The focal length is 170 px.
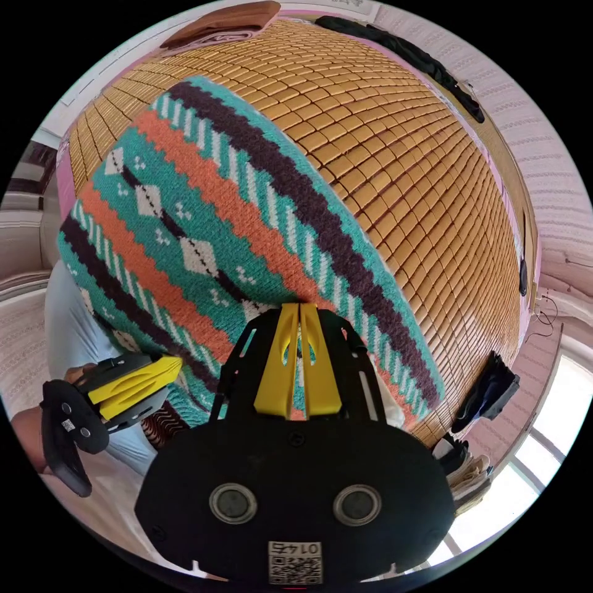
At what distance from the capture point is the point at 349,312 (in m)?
0.14

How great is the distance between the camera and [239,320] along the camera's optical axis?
0.13m

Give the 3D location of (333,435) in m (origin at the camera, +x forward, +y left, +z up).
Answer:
(0.044, -0.011, -0.041)

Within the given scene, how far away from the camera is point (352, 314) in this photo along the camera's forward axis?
146mm

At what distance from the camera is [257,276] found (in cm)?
12.6

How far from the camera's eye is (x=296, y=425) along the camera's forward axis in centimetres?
4.8

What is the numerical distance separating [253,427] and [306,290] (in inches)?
4.04

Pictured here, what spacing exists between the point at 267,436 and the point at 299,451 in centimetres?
1.1

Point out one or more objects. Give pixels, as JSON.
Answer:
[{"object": "dark garment", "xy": [491, 392]}, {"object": "sweater", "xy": [216, 204]}]

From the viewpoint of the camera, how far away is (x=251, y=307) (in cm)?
13.1

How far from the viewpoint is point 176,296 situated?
12.1 centimetres

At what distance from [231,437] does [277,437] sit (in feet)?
0.05

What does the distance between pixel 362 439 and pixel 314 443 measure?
0.61 inches

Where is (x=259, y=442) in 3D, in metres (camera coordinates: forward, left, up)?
(0.042, 0.012, -0.043)

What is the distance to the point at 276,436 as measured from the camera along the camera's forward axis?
0.04 metres
